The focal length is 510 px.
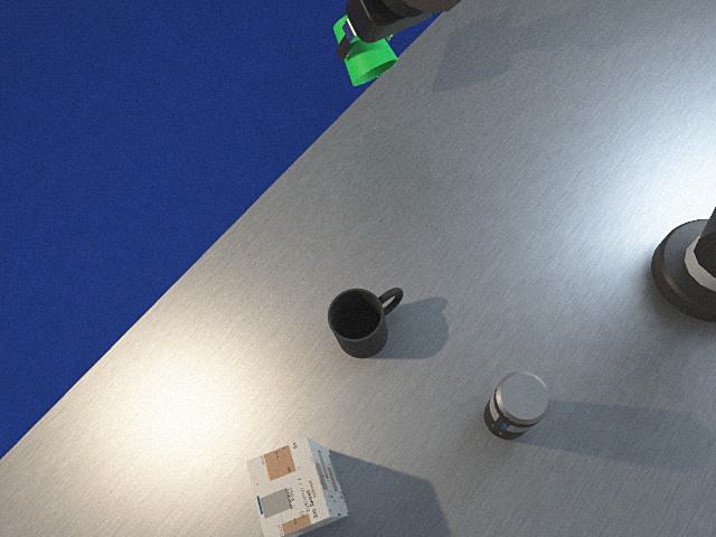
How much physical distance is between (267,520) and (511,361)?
0.350 metres

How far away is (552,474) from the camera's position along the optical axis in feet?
1.939

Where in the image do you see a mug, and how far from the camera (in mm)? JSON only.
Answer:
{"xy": [361, 320], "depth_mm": 696}

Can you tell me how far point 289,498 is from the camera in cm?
49.8

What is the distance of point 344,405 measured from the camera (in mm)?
655

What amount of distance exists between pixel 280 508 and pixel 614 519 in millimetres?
371

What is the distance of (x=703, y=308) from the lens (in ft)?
2.027

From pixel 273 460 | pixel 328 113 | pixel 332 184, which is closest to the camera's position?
pixel 273 460

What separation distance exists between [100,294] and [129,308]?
4.35 inches

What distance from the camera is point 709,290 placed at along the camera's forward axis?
0.623 meters

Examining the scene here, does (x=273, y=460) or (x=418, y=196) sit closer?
(x=273, y=460)

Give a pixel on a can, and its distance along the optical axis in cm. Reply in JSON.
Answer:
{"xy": [517, 405], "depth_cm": 50.1}

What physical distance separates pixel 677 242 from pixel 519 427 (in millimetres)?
345

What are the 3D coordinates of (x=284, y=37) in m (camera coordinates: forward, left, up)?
(1.852, 0.268, 0.844)

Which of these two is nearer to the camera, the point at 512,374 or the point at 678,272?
the point at 512,374

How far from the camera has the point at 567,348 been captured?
0.650 metres

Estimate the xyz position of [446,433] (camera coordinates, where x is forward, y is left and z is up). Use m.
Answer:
(0.625, -0.110, -0.203)

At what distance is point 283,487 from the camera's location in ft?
1.650

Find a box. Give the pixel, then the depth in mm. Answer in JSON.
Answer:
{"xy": [295, 489], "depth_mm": 501}

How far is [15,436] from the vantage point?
133.6 cm
